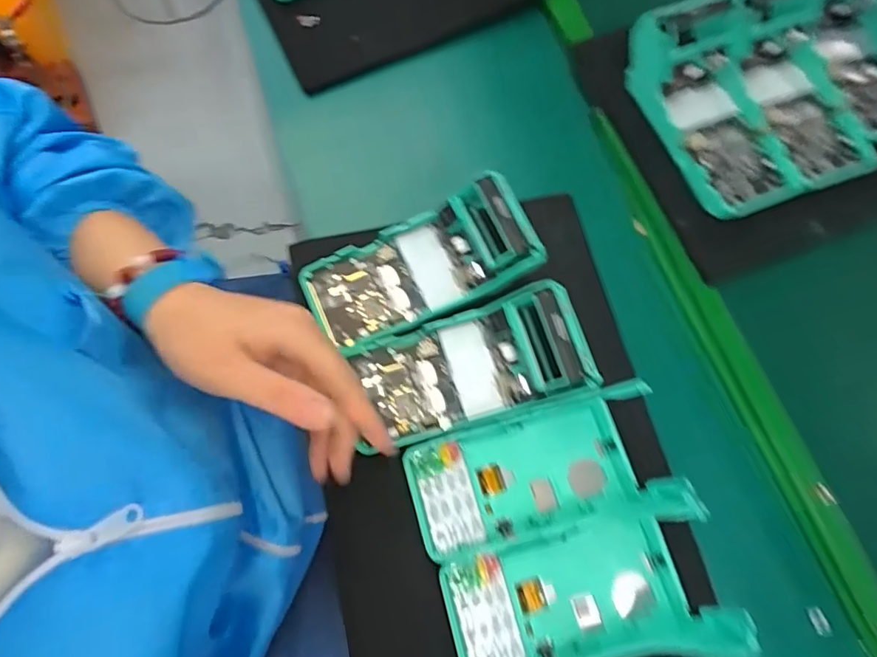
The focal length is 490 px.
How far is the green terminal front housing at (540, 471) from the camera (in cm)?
33.4
